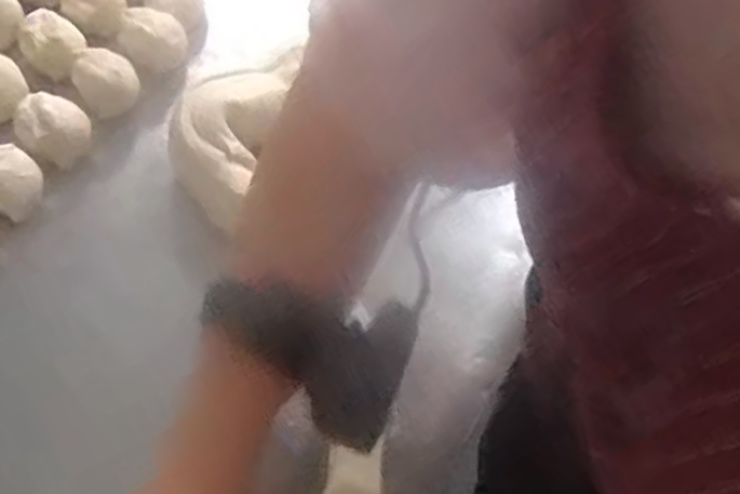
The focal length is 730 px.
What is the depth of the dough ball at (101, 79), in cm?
55.7
